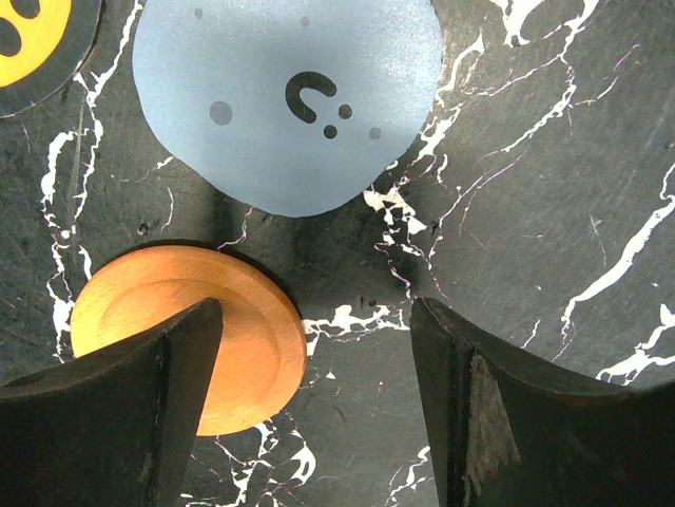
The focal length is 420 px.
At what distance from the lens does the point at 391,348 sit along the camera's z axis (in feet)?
0.562

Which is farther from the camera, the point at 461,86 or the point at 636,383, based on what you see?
the point at 636,383

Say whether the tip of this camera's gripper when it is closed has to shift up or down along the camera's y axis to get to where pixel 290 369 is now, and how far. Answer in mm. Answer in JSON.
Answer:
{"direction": "down", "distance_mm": 28}

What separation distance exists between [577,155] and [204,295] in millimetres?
138

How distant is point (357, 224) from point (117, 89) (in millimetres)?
86

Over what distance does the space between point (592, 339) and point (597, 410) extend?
5.81 inches

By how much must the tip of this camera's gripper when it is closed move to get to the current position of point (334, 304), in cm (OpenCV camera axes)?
(0.7, 0.1, 1.1)

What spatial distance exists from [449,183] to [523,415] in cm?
9.1

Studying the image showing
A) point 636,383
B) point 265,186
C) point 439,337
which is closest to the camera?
point 439,337

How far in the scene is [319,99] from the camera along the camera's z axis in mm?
125

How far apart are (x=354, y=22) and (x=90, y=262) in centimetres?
12.2

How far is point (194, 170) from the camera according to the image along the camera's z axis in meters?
0.135

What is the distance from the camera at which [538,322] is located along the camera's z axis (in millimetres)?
167

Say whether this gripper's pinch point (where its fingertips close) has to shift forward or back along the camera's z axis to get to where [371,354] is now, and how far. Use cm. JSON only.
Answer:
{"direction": "forward", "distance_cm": 2.3}

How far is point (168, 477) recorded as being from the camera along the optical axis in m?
0.098

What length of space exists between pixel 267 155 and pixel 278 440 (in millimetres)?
134

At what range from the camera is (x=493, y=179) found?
140 millimetres

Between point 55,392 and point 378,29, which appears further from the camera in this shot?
point 378,29

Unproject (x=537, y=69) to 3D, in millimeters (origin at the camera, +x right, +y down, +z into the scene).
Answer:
(60, -57, 125)

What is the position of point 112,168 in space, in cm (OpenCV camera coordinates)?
(-7.4, -2.9, 13.5)

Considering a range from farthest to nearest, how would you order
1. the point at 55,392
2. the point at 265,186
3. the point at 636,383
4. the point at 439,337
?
the point at 636,383 → the point at 265,186 → the point at 439,337 → the point at 55,392

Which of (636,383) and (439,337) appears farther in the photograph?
(636,383)

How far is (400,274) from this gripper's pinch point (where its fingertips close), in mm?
34

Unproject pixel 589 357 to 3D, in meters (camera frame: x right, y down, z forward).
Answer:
(0.108, 0.043, 0.176)

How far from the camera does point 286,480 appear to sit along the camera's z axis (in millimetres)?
208

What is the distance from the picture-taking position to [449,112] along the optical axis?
0.130 metres

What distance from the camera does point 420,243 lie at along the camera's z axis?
15.0 centimetres
